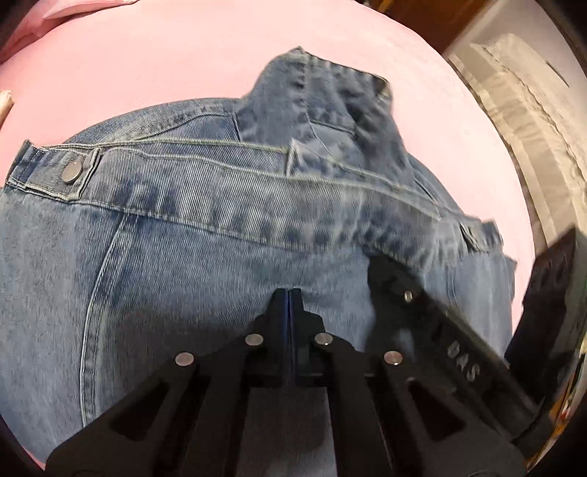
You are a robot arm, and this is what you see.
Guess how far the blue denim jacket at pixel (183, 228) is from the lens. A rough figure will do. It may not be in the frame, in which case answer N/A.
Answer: About 11 centimetres
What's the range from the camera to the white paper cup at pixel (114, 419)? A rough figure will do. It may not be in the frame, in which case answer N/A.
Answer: N/A
